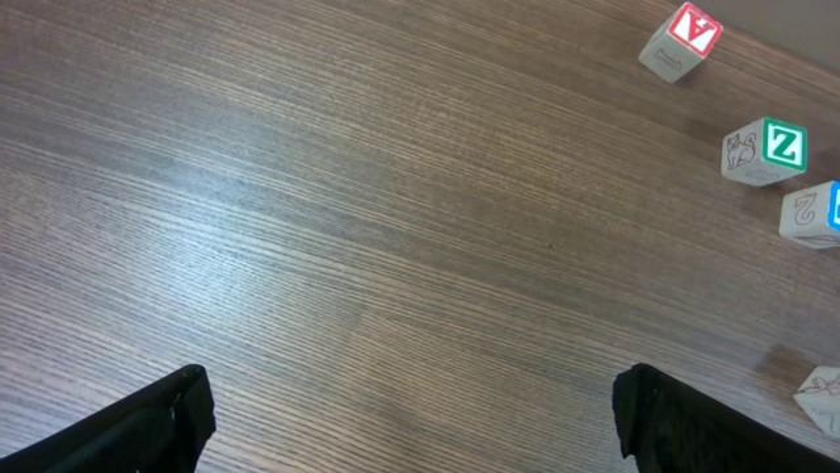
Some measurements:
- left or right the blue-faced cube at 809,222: Right
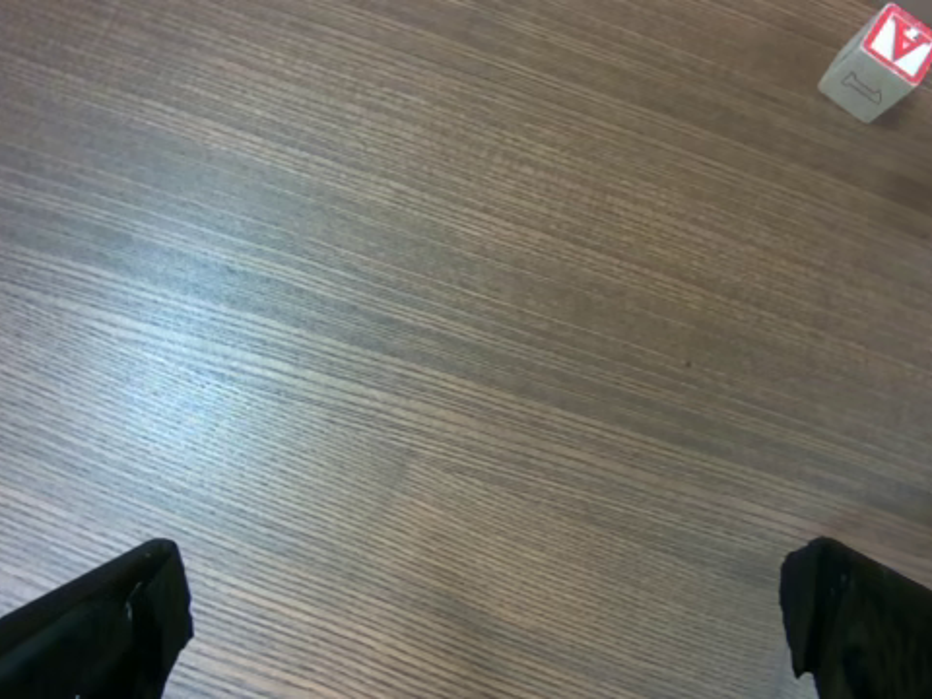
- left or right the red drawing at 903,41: Right
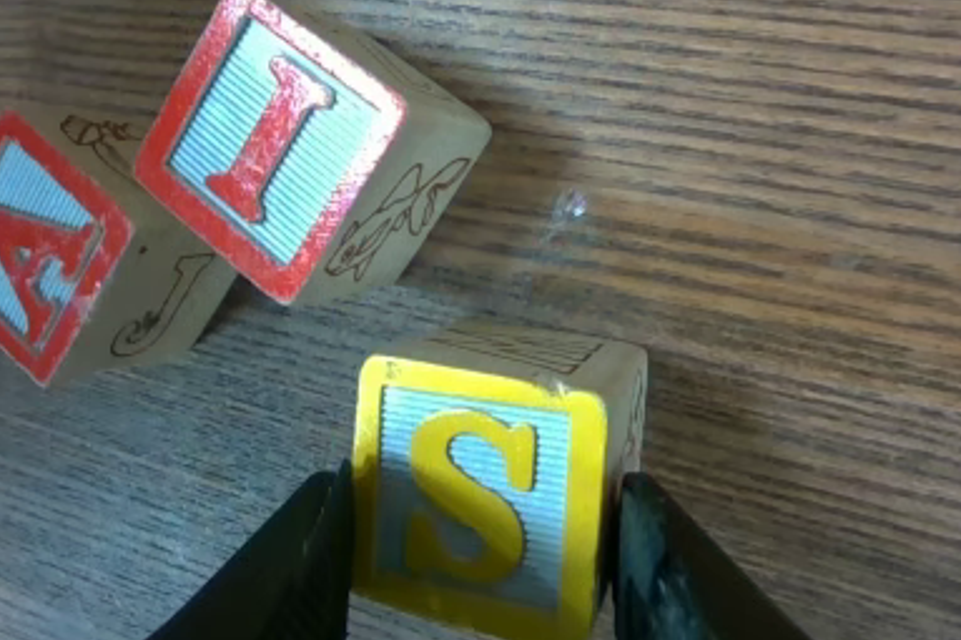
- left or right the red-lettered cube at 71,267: Left
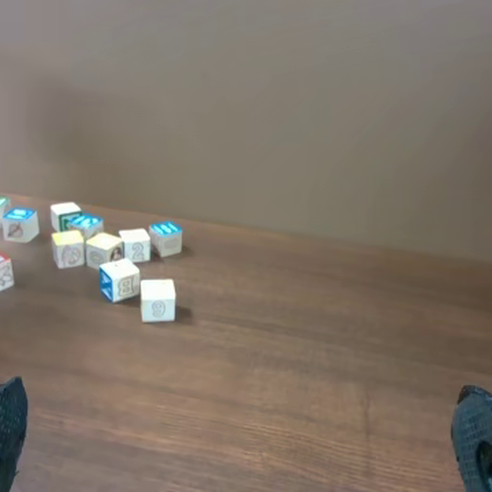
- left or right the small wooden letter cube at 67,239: Left
